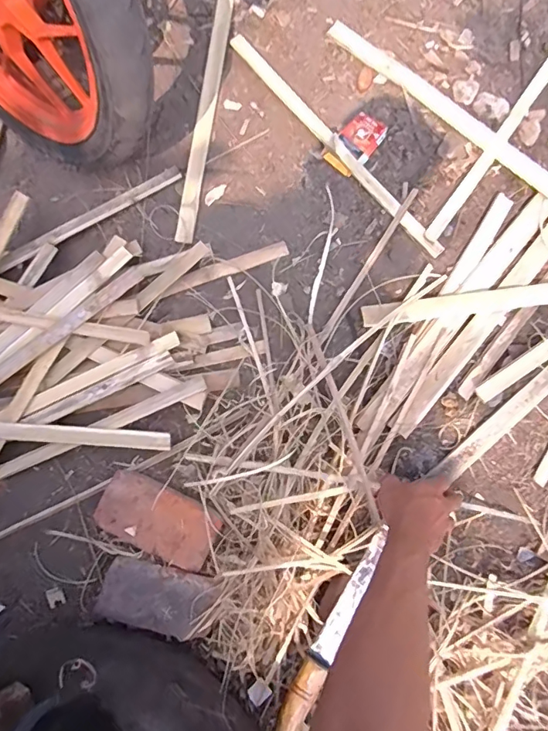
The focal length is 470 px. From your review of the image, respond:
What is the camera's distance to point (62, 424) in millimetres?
720

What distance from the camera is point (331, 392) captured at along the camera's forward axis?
710 millimetres

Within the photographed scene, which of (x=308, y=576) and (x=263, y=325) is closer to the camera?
(x=308, y=576)

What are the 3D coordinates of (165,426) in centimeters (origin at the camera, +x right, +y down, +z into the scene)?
(-16.9, 9.6, 73.6)

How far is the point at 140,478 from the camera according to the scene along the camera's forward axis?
27.08 inches

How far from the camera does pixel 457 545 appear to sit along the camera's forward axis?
2.200ft

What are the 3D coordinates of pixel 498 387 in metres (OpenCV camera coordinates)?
(0.335, 0.034, 0.683)

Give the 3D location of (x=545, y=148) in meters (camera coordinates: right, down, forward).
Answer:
(0.465, -0.370, 0.797)

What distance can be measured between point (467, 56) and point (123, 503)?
94.1cm

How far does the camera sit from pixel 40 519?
72.4cm

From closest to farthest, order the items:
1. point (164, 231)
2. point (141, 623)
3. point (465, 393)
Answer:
point (141, 623)
point (465, 393)
point (164, 231)

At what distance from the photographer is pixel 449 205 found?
2.513 feet

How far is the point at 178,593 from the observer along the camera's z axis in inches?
25.39

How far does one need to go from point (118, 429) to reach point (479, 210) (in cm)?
67.2

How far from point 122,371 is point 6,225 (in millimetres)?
289

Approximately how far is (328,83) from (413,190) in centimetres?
26.0

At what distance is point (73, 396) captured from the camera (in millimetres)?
712

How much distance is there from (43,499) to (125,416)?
0.603 ft

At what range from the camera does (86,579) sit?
27.63 inches

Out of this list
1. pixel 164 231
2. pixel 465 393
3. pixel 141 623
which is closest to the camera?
pixel 141 623

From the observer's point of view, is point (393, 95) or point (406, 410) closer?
point (406, 410)

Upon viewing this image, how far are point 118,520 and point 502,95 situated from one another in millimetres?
931

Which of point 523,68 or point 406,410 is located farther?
point 523,68
